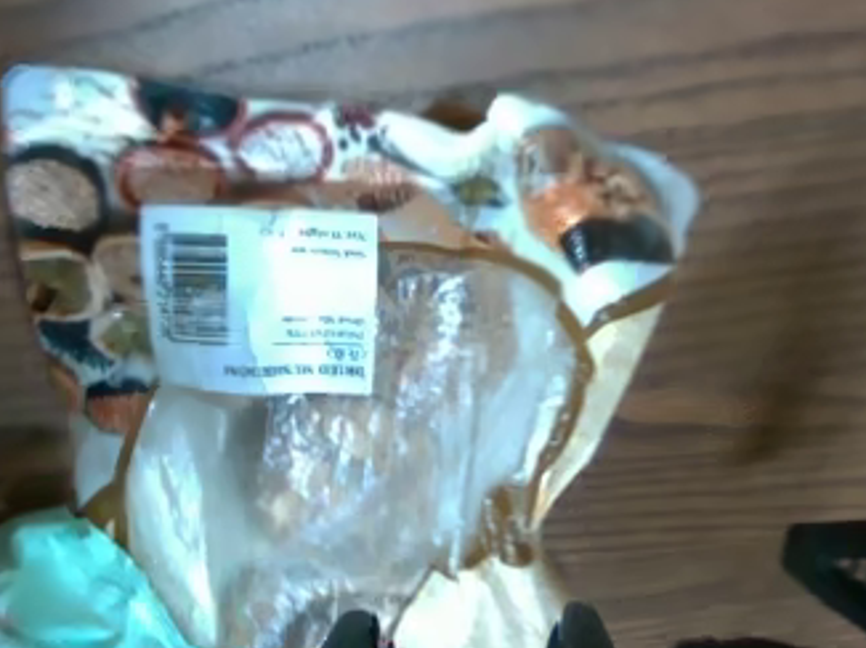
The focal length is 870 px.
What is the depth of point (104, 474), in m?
0.204
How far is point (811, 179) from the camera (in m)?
0.250
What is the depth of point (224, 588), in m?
0.213
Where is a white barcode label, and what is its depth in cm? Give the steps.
Location: (261, 274)
Endpoints: (150, 300), (375, 300)
Size in the image = 375 - 150 = 225 px
Real size ≈ 4.8 cm
Depth = focal length * real size / size in the image = 870 * 4.8 / 225 = 18.6 cm
